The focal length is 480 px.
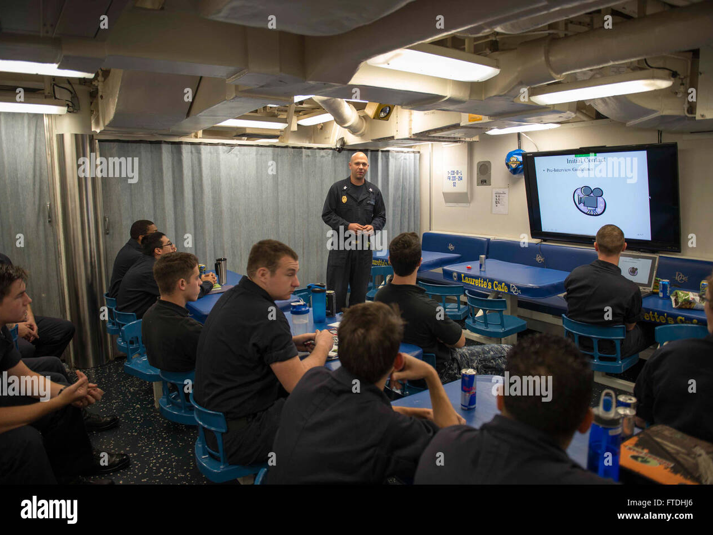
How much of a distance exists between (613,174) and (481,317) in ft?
7.61

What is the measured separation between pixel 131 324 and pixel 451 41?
12.2 feet

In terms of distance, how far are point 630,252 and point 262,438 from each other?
4.34 meters

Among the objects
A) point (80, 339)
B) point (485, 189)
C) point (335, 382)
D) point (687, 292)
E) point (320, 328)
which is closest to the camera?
point (335, 382)

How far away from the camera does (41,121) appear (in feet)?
15.9

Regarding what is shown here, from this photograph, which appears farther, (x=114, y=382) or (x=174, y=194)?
(x=174, y=194)

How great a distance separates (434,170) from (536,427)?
6.72 meters

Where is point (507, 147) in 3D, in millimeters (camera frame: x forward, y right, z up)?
(6421, 2023, 1610)

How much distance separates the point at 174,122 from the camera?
4.43m

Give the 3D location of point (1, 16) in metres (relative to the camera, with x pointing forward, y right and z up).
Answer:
(1.93, -1.43, 1.01)

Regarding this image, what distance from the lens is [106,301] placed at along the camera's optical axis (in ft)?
14.4

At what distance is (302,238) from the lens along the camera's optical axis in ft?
21.4

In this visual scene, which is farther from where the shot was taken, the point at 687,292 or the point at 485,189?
the point at 485,189

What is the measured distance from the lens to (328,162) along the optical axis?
661cm

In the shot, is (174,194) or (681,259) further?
(174,194)

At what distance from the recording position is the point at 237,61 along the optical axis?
280 centimetres

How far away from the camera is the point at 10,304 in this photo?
2.33 metres

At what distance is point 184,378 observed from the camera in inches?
107

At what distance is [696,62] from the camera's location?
13.7ft

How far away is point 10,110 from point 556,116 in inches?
200

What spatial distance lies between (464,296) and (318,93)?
438cm

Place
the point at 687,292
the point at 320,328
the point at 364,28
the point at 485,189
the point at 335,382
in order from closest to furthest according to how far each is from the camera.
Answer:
the point at 335,382 → the point at 364,28 → the point at 320,328 → the point at 687,292 → the point at 485,189

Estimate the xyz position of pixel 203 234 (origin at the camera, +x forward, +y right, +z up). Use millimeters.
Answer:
(5771, -1845, 399)
